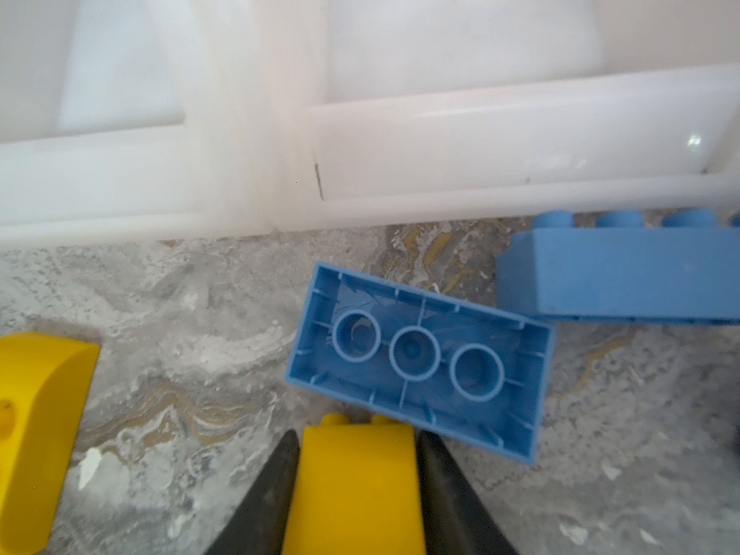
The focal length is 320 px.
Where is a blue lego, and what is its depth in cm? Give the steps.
Pixel: (438, 361)
Edge pixels: (298, 327), (544, 394)
Apparent size = √((544 − 298)² + (394 − 327)²) = 255 px
True size ≈ 6.3 cm
Distance = focal length × true size ÷ apparent size = 320 × 6.3 ÷ 255 = 7.9 cm
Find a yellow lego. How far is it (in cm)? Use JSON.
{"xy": [5, 422], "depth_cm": 9.7}
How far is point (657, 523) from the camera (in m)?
0.088
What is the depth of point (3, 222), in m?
0.091
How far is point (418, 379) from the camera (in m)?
0.081
